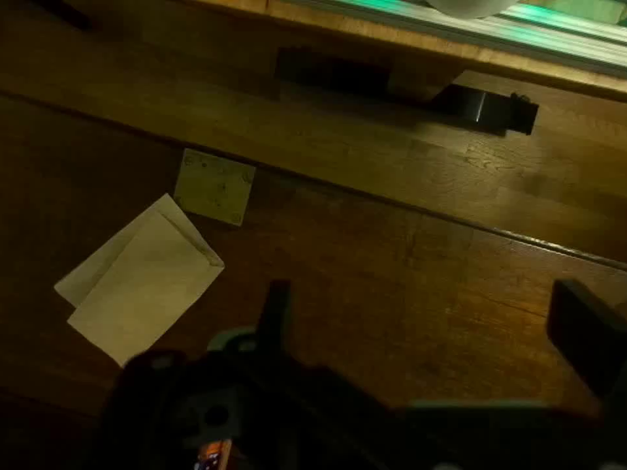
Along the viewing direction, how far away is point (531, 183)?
1.173 metres

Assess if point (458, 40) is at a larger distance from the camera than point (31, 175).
No

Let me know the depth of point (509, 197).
1.186 metres

